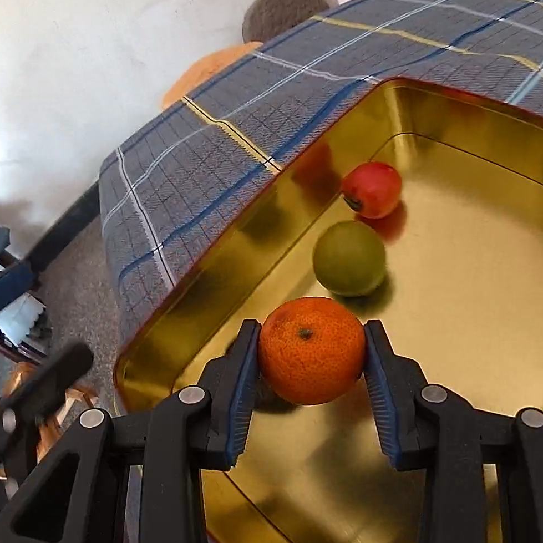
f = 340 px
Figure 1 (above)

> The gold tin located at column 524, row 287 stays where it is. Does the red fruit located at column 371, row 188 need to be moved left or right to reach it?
right
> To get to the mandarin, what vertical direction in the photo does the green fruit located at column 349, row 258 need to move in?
down
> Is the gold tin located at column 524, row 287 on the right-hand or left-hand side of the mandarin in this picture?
right
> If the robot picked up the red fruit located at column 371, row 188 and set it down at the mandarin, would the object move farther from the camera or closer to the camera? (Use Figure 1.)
closer
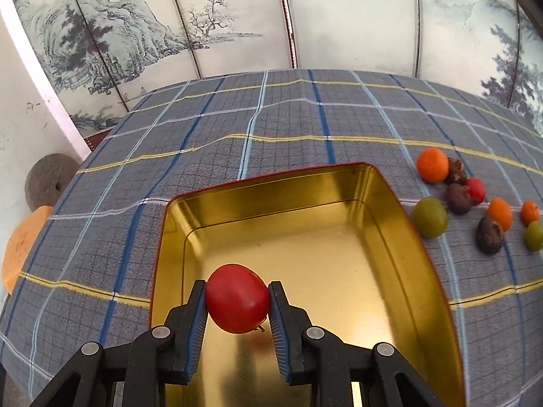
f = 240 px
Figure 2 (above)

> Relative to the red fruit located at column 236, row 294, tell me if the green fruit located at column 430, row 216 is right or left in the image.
right
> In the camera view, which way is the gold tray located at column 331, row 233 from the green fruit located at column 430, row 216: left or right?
left
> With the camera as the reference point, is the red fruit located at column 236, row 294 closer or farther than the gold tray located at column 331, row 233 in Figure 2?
closer
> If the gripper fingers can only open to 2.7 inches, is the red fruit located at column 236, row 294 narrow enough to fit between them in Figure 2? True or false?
True
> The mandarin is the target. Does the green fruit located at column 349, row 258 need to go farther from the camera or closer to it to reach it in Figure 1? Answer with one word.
closer
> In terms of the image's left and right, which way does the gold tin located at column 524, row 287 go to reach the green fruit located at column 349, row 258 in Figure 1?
left
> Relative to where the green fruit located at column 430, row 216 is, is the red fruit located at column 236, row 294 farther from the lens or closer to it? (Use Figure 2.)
closer
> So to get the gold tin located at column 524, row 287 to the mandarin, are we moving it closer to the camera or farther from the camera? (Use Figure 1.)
closer
